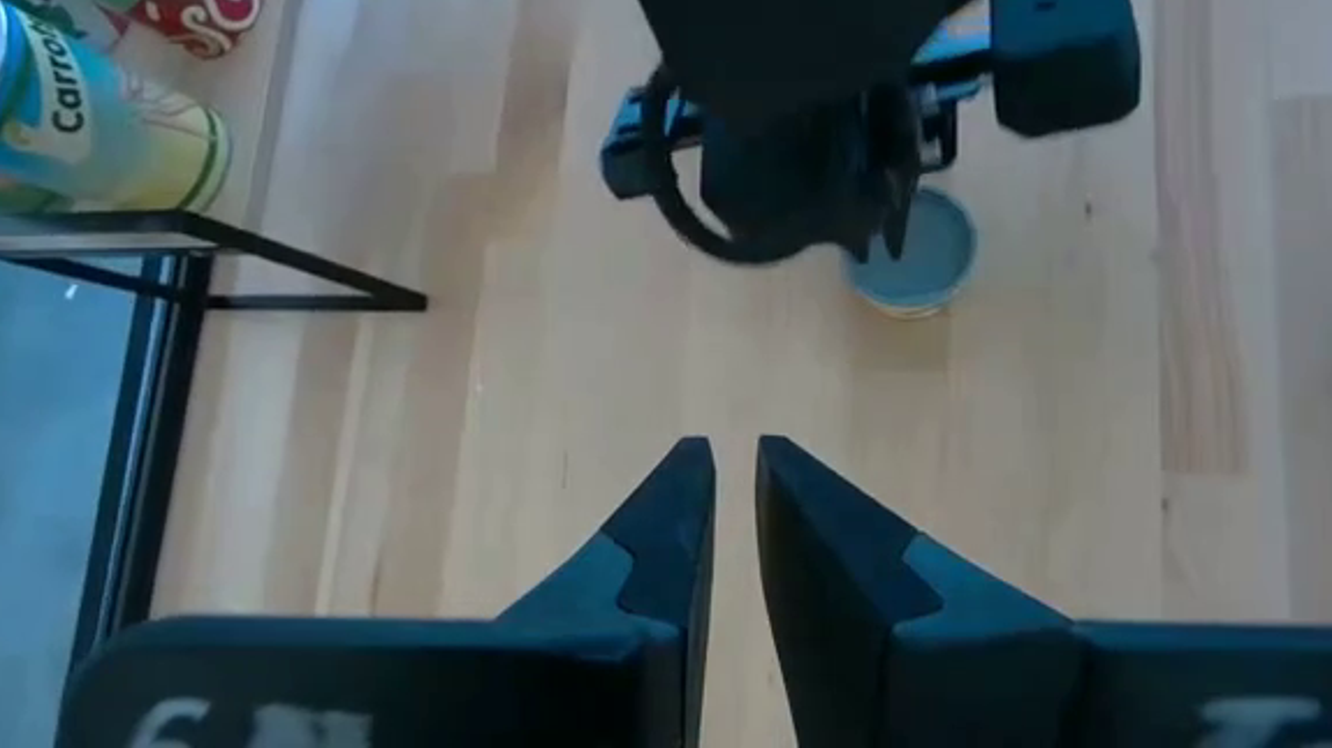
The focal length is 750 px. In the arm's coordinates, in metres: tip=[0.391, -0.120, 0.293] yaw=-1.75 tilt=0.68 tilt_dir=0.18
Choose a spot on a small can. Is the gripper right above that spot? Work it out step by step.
Small can: pixel (26, 107)
Where the gripper would land: (843, 532)
Gap right in the picture ≈ -0.288 m
Gap up in the picture ≈ 0.158 m
Picture right, in the arm's axes = (cos(yaw), sin(yaw)) = (cos(-1.75), sin(-1.75)) = (-0.178, -0.984)
Picture up, in the arm's axes = (-sin(yaw), cos(yaw)) = (0.984, -0.178)
Move = gap right × picture right + gap up × picture up = -0.288 × (-0.178, -0.984) + 0.158 × (0.984, -0.178) = (0.207, 0.255) m
Goal = tip + move = (0.391, -0.120) + (0.207, 0.255) = (0.598, 0.135) m
Distance to move = √(0.207² + 0.255²) = 0.328 m
Lined up (within 0.02 m)? 0.328 ≥ 0.02, so no
